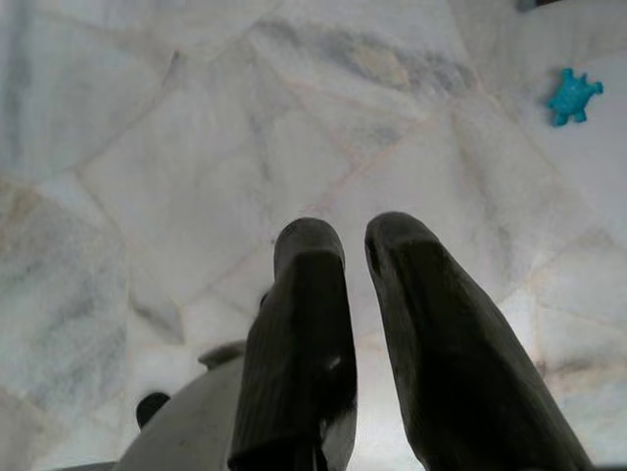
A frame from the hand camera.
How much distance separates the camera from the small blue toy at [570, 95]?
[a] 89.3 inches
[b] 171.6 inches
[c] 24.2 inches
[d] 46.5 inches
c
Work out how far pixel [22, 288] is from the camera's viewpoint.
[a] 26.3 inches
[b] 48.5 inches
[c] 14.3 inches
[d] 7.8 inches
a
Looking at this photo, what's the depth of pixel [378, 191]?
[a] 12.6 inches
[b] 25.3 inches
b
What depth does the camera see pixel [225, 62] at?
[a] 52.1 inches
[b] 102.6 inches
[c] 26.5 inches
c
